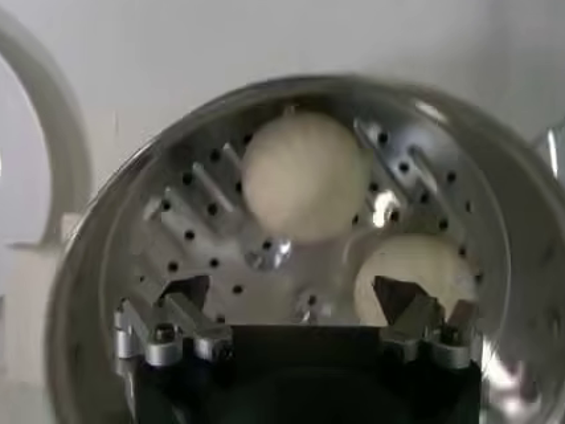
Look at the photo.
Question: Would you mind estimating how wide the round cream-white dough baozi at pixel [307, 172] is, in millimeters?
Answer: About 72 millimeters.

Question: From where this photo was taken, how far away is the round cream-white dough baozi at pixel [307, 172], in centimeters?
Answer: I'd estimate 23.6 centimeters.

